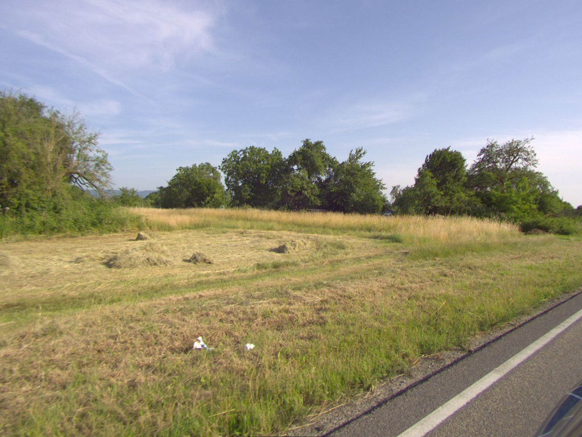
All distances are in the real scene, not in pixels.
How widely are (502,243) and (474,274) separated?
9.90 metres

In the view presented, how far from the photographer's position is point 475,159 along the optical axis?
156 ft

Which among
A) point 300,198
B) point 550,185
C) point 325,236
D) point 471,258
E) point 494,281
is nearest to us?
point 494,281

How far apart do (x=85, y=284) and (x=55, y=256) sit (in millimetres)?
3902

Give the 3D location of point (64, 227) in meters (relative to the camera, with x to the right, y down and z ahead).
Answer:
(-12.00, 0.45, 19.07)

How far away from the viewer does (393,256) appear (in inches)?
533

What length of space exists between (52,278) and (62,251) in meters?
5.77

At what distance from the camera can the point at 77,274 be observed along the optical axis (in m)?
9.79

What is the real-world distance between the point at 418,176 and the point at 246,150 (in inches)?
1392

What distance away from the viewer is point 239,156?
65.3 metres

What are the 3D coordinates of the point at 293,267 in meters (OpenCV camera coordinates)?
(0.07, 1.55, 11.83)

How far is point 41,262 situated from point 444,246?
14523mm

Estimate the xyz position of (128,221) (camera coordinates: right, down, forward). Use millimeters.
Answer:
(-10415, 162, 23148)

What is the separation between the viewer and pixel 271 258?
45.2 ft

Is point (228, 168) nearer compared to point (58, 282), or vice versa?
point (58, 282)

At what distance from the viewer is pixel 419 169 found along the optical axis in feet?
136

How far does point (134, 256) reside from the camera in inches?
438

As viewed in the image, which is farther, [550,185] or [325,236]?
[550,185]

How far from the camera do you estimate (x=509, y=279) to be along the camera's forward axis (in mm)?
8714

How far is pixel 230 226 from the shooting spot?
25.9m

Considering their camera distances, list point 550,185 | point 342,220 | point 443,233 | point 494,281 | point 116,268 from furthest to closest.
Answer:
point 550,185, point 342,220, point 443,233, point 116,268, point 494,281

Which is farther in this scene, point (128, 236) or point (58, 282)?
point (128, 236)

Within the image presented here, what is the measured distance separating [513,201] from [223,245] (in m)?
35.8
